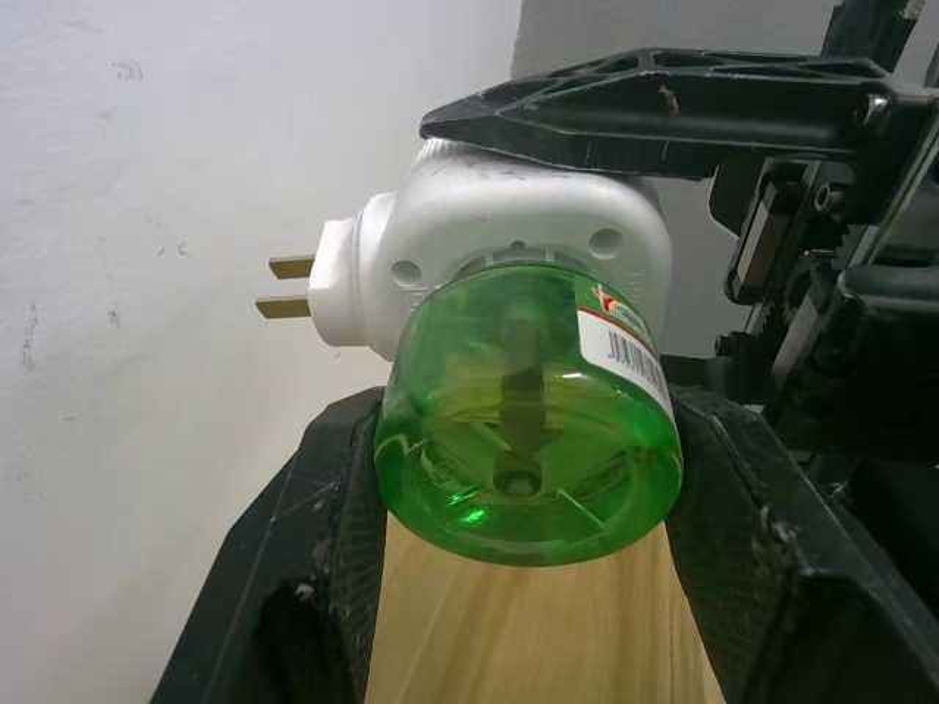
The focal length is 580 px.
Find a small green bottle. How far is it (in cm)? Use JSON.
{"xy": [525, 439], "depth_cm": 7.4}
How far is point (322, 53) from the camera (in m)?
0.275
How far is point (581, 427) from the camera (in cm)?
7.2
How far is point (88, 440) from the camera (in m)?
0.190
